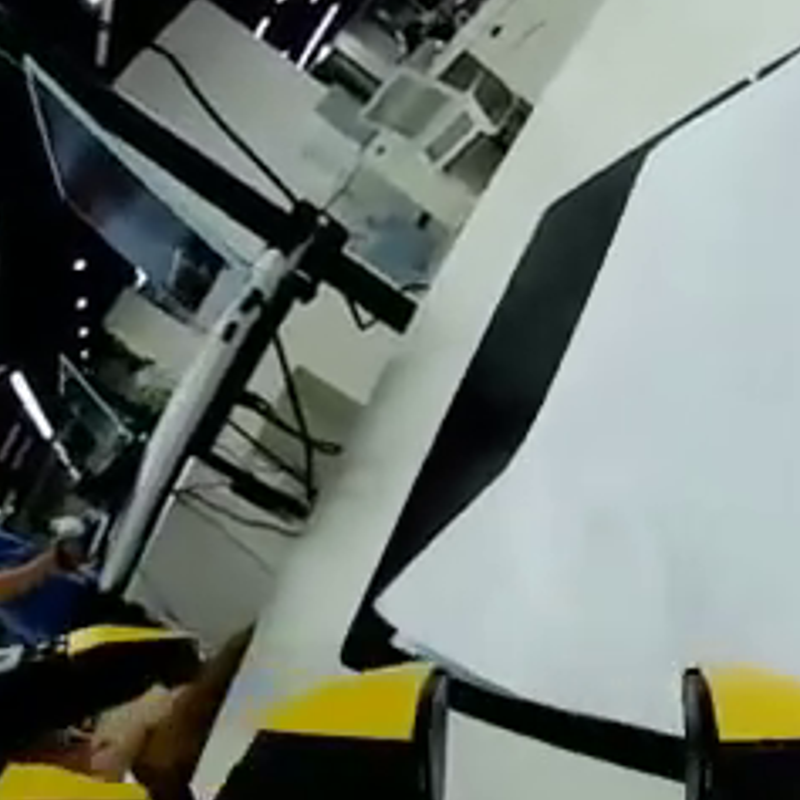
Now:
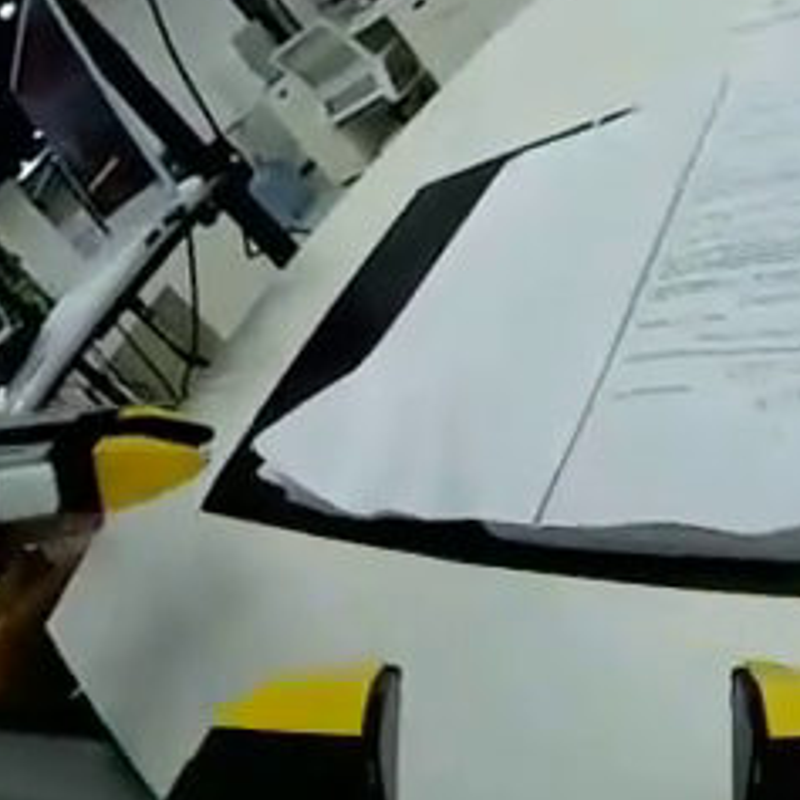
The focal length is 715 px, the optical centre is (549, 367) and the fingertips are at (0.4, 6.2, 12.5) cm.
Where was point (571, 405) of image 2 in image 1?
out of view
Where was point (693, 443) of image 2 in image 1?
out of view
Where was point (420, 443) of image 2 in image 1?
[632, 589]
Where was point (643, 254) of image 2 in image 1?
out of view
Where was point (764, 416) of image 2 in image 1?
out of view
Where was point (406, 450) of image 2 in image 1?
[610, 601]
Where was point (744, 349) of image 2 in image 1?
out of view
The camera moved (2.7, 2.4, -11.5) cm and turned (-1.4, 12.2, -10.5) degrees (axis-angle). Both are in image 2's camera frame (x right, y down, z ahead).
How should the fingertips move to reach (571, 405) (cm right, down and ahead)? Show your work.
In image 1: out of view, so can't triangulate
Estimated depth: about 26.3 cm
Right of the camera = (x - centre x) * depth / focal length = (571 - 549) * 26.3 / 715 = 0.8 cm
Down from the camera = (y - centre y) * depth / focal length = (405 - 367) * 26.3 / 715 = 1.4 cm
Offset = (right, down, depth) - fingertips = (0.8, 1.4, 26.3) - (0.4, 6.2, 12.5) = (0.4, -4.8, 13.8) cm
Between the fingers? no
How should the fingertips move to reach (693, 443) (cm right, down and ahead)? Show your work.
In image 1: out of view, so can't triangulate
Estimated depth: about 21.5 cm
Right of the camera = (x - centre x) * depth / focal length = (693 - 549) * 21.5 / 715 = 4.3 cm
Down from the camera = (y - centre y) * depth / focal length = (443 - 367) * 21.5 / 715 = 2.3 cm
Offset = (right, down, depth) - fingertips = (4.3, 2.3, 21.5) - (0.4, 6.2, 12.5) = (3.9, -3.9, 9.0) cm
Between the fingers? no
